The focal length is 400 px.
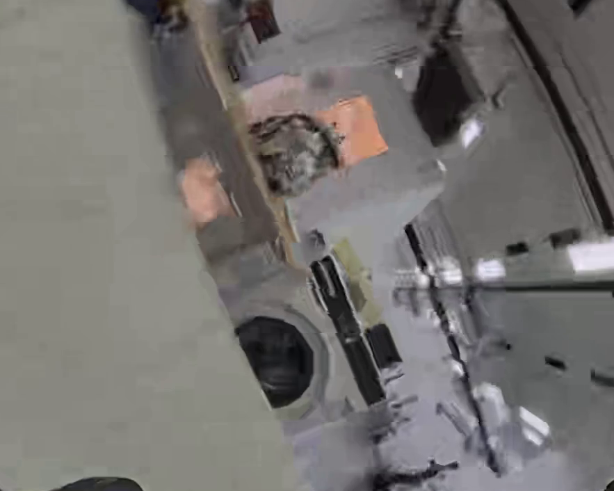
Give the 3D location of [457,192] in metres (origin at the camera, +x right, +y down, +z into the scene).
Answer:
(3.587, -1.341, 9.006)

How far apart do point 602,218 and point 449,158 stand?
5.745 m

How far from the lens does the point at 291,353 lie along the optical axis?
1443 millimetres

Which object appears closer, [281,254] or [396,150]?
[281,254]

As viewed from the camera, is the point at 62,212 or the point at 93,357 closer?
the point at 93,357

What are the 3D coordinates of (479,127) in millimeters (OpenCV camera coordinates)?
(3737, -2721, 8023)

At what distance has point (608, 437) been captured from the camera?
4.916m

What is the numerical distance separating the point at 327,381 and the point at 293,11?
19.169ft

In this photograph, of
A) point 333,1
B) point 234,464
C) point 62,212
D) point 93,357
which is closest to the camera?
point 93,357

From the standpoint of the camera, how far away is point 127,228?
1.870 feet

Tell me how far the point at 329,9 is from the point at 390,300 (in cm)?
617.6

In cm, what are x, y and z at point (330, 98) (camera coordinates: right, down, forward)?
(35.0, -257.3, 664.7)

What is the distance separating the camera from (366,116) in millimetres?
6612

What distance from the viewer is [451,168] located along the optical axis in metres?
8.952

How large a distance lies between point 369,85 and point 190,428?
6.951m

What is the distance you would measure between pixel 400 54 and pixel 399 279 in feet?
16.294

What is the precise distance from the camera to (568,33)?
4.370 metres

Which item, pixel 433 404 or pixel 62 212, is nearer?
pixel 62 212

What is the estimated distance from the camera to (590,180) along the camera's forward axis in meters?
3.439

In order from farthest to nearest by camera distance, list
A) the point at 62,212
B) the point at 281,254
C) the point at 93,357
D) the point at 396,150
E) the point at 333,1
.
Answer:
the point at 396,150, the point at 333,1, the point at 281,254, the point at 62,212, the point at 93,357

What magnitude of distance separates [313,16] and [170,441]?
660.1 cm

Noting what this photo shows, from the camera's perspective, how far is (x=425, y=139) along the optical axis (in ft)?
21.172

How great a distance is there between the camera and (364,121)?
6604 mm
